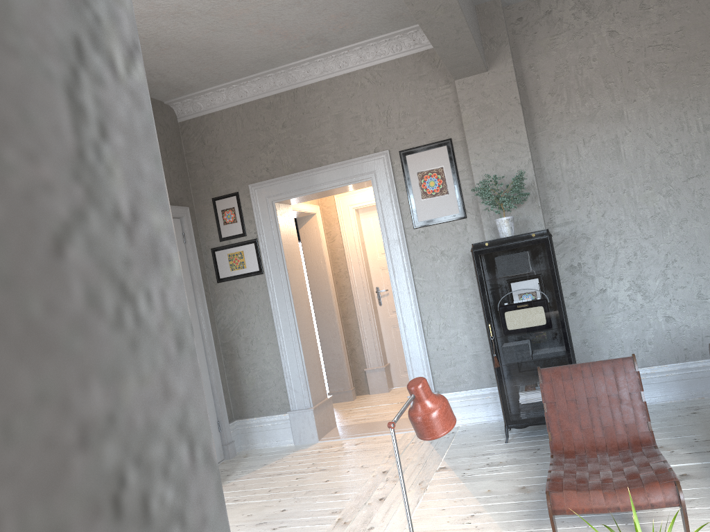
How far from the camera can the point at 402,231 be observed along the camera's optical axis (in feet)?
17.1

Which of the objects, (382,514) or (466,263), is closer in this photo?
(382,514)

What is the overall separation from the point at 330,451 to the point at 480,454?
4.53 feet

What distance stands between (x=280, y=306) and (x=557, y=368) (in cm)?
294

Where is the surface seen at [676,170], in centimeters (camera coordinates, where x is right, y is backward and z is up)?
(222, -463, 72)

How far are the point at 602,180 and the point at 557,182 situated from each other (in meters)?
0.34

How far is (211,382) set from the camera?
5.50 meters

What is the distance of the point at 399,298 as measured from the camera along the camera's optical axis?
5248 mm

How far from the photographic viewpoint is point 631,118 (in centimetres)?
471

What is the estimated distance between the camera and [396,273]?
5.25 meters

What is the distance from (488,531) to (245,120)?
4.09 m

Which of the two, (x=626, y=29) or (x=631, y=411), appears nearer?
(x=631, y=411)

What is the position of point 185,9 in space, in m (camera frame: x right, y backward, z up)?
(-1.27, -3.99, 1.67)

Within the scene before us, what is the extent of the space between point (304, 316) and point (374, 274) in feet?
5.93

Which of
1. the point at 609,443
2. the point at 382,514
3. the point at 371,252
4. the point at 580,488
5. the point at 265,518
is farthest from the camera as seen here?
the point at 371,252

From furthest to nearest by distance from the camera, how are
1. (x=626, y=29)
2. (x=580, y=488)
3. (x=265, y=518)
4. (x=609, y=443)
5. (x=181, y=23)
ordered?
(x=626, y=29) → (x=181, y=23) → (x=265, y=518) → (x=609, y=443) → (x=580, y=488)

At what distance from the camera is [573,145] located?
483 centimetres

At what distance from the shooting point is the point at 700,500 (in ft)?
9.76

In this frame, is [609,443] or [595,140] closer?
[609,443]

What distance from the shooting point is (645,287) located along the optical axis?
15.5 feet

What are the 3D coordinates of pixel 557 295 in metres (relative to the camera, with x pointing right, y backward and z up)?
(1.24, -4.31, -0.21)

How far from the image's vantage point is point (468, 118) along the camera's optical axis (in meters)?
4.85

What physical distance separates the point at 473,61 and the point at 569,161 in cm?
111
